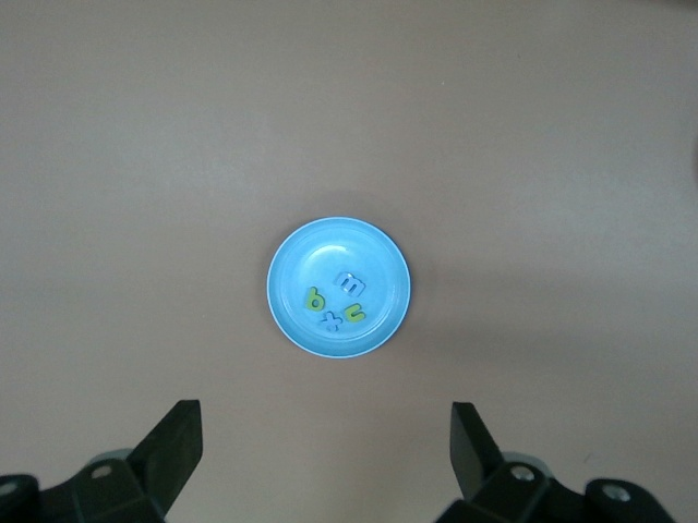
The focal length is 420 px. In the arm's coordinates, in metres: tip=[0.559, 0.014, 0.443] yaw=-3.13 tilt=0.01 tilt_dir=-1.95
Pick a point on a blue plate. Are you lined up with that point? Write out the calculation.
Blue plate: pixel (338, 282)
Going straight down, the gripper lands at: (344, 285)
Gap right in the image: about -0.009 m
Gap up in the image: about 0.004 m
Image right, in the arm's axes = (cos(yaw), sin(yaw)) = (cos(-3.13), sin(-3.13)) = (-1.000, -0.012)
Image up, in the arm's axes = (-sin(yaw), cos(yaw)) = (0.012, -1.000)
Move = gap right * image right + gap up * image up = -0.009 * (-1.000, -0.012) + 0.004 * (0.012, -1.000) = (0.009, -0.004) m
Goal = tip + move = (0.559, 0.014) + (0.009, -0.004) = (0.568, 0.010) m
Length of the move = sqrt(0.009^2 + (-0.004)^2) = 0.010 m
Lined up (within 0.02 m)? 0.010 < 0.02, so yes
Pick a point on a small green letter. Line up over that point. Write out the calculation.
Small green letter: pixel (316, 302)
Going straight down, the gripper lands at: (344, 285)
Gap right in the image: about -0.040 m
Gap up in the image: about -0.024 m
Image right, in the arm's axes = (cos(yaw), sin(yaw)) = (cos(-3.13), sin(-3.13)) = (-1.000, -0.012)
Image up, in the arm's axes = (-sin(yaw), cos(yaw)) = (0.012, -1.000)
Move = gap right * image right + gap up * image up = -0.040 * (-1.000, -0.012) + (-0.024) * (0.012, -1.000) = (0.040, 0.024) m
Goal = tip + move = (0.559, 0.014) + (0.040, 0.024) = (0.599, 0.038) m
Length of the move = sqrt(0.040^2 + 0.024^2) = 0.047 m
Lined up before moving (within 0.02 m)? 0.047 >= 0.02, so no
